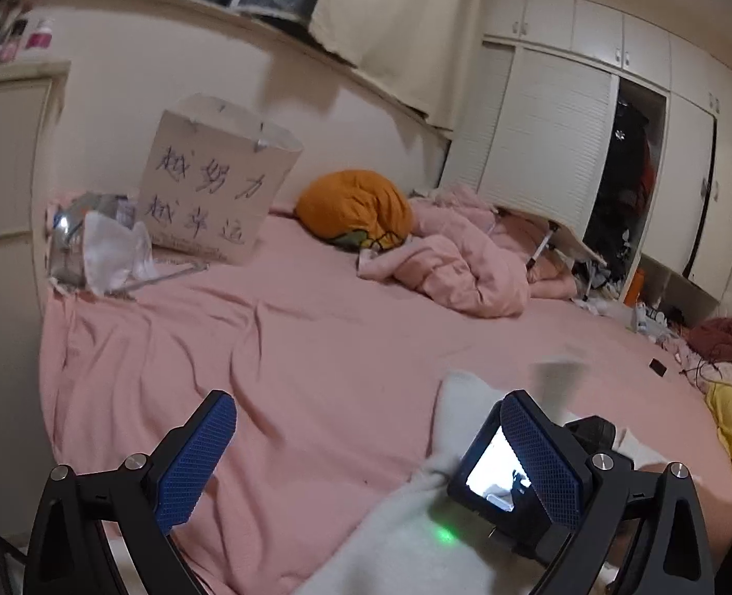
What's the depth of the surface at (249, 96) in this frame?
29.3 inches.
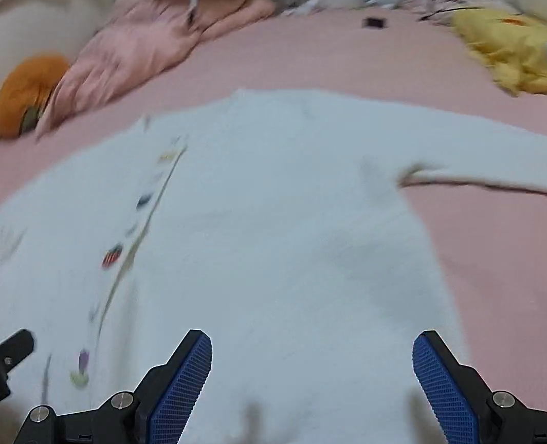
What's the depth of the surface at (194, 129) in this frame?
16.5 inches.
